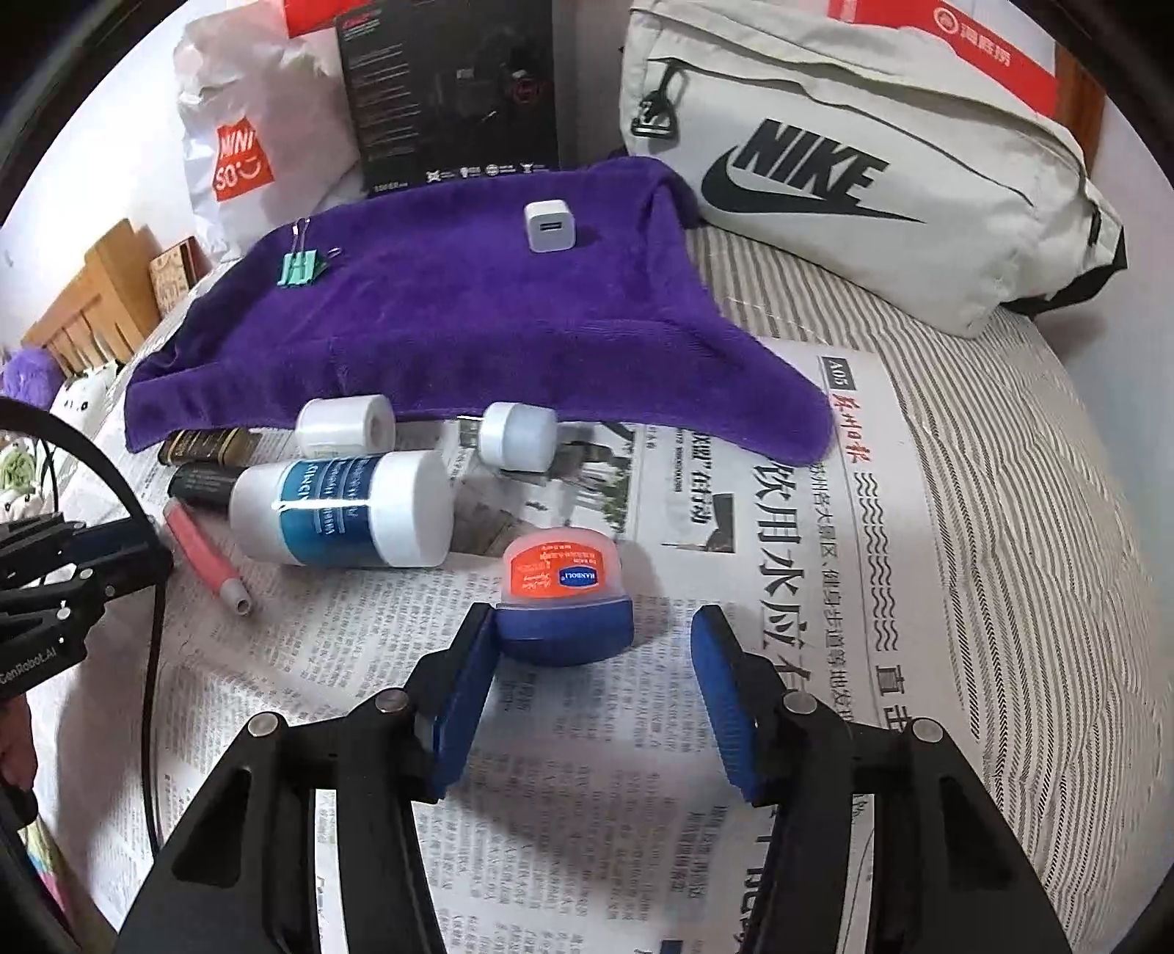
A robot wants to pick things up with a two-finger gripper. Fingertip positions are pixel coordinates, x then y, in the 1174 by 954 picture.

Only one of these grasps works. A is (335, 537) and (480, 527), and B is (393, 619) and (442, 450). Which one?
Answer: B

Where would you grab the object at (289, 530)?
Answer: [[247, 559], [466, 530]]

